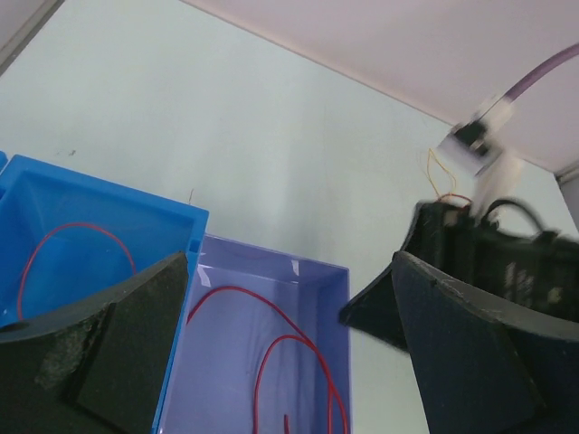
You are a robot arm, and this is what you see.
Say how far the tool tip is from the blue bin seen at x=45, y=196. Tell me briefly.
Looks like 24.5 cm.

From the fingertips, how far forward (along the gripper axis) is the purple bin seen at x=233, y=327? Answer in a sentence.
I'd say 7.0 cm.

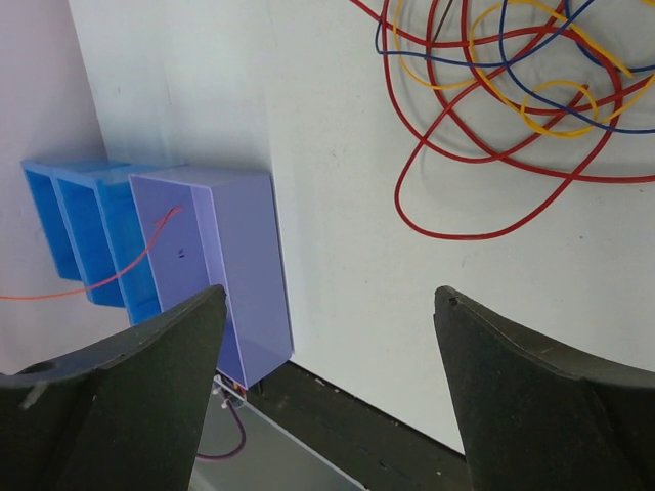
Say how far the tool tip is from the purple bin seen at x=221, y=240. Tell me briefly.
Looks like 24.4 cm.

